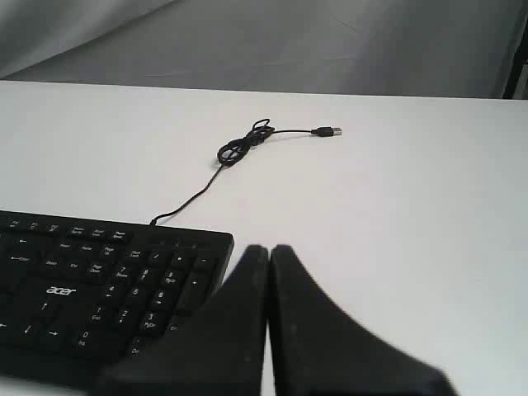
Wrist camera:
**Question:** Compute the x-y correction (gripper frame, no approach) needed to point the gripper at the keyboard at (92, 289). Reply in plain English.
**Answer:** It's 128 millimeters left and 109 millimeters down.

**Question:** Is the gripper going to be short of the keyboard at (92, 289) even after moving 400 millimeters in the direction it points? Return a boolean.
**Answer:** False

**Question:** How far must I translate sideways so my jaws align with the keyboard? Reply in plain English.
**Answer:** Estimate: 128 millimeters left.

